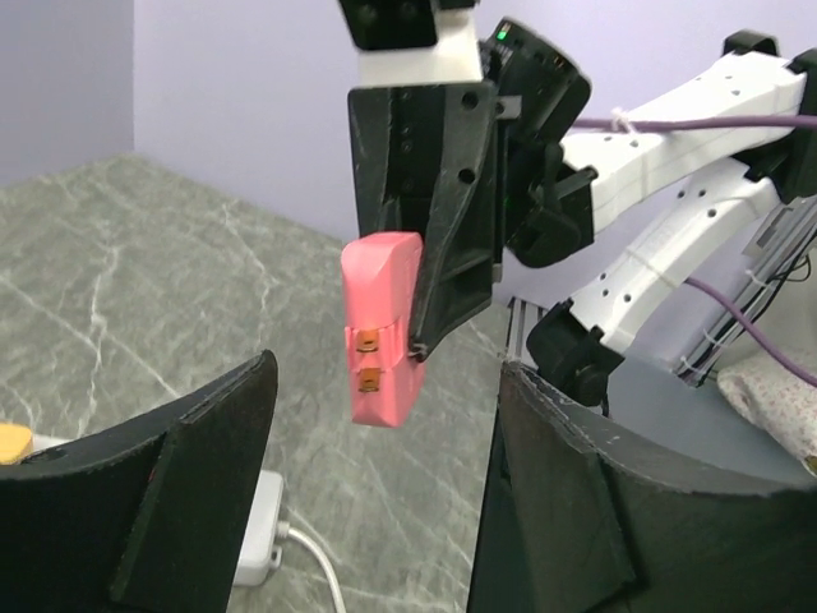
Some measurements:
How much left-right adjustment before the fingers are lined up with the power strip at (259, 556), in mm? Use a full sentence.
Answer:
Seen from the wrist camera, the power strip at (259, 556) is offset from the fingertips by 95 mm to the left.
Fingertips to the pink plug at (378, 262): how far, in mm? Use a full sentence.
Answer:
Measured at the fingertips, my distance to the pink plug at (378, 262) is 33 mm.
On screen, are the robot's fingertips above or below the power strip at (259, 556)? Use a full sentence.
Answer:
The robot's fingertips appear above the power strip at (259, 556) in the picture.
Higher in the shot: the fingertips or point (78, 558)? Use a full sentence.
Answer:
In the shot, the fingertips appear higher than point (78, 558).
